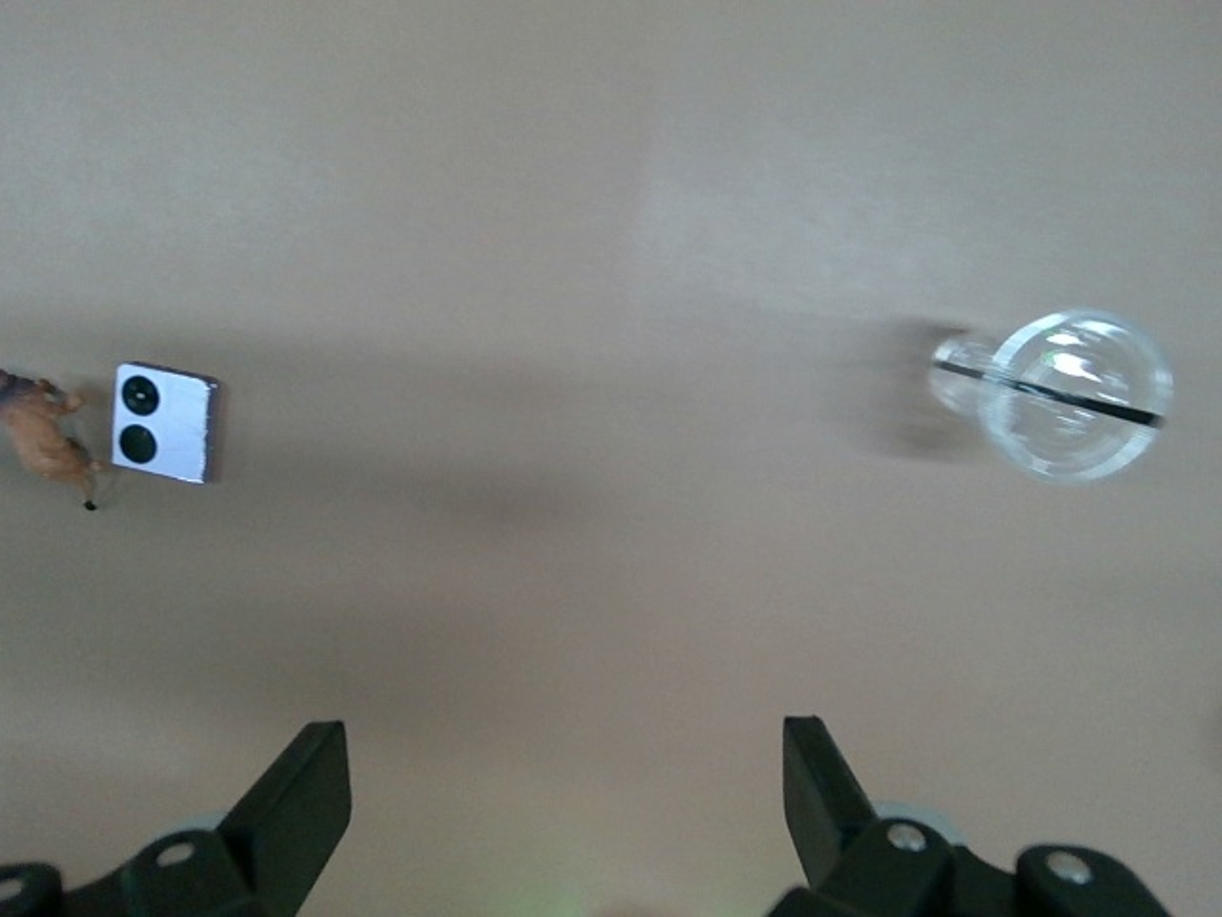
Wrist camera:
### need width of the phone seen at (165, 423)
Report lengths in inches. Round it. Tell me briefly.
The phone seen at (165, 423) has a width of 3 in.

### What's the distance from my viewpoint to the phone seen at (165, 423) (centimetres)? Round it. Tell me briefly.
The phone seen at (165, 423) lies at roughly 58 cm from the camera.

